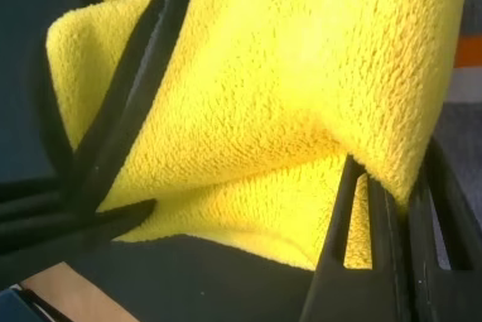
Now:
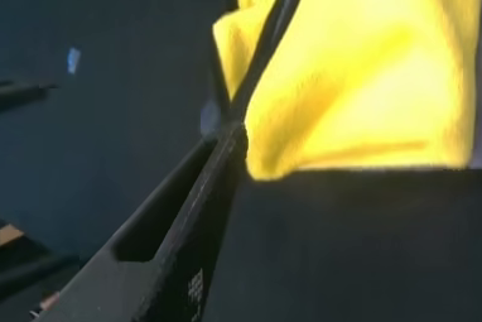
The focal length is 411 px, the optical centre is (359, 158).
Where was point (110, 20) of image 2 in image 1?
hidden
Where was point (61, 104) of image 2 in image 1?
hidden
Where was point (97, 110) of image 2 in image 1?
hidden
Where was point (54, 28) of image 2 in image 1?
hidden
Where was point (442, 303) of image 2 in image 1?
out of view
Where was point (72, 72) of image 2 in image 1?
hidden
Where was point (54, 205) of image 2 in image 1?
hidden
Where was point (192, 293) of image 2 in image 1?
on the gripper
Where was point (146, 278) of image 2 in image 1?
on the gripper
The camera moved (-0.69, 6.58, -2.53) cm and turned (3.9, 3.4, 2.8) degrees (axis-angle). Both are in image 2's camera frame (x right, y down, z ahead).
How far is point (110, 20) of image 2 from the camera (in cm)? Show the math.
Same point in image 1: hidden, so can't triangulate
Depth ≈ 40.8 cm
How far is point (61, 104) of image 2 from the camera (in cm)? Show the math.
Same point in image 1: hidden, so can't triangulate
Depth ≈ 45.5 cm
